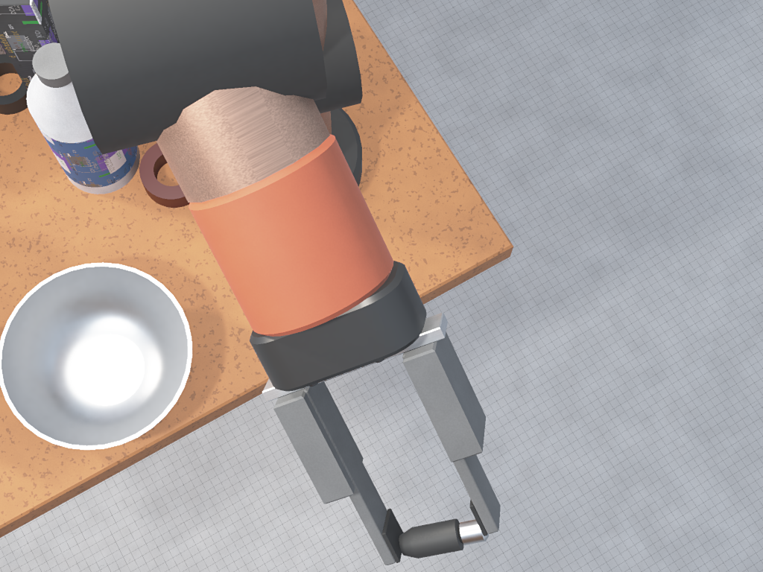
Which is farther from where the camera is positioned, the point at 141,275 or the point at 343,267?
the point at 141,275

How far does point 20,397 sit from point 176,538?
0.968m

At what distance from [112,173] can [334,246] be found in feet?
1.725

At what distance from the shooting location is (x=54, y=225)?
1.015 metres

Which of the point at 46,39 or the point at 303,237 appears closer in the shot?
the point at 303,237

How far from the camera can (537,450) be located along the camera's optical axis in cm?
190.2

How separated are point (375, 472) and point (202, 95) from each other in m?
1.447

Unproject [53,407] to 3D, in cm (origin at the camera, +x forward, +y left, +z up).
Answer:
(95.1, 26.1, -9.6)

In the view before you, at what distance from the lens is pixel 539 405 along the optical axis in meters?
1.925

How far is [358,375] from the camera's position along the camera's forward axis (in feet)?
6.351

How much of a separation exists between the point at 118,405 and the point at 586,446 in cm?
109.8

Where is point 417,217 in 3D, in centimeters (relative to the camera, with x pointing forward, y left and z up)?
(102.2, -3.1, 5.9)

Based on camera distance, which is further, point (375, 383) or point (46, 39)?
point (375, 383)

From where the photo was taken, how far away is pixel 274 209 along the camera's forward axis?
1.656 feet

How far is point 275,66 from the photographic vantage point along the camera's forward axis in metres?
0.487

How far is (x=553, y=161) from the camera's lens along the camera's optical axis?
6.759 feet

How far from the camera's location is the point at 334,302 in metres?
0.519
